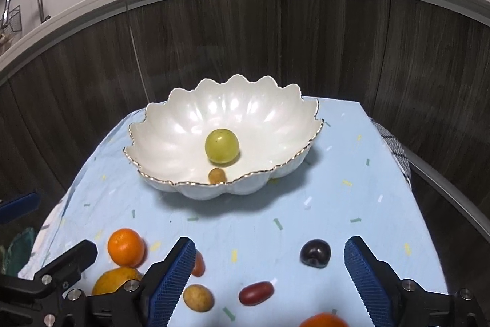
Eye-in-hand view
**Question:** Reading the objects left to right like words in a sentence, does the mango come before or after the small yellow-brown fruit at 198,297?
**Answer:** before

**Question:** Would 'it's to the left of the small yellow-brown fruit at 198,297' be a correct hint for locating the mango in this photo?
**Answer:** yes

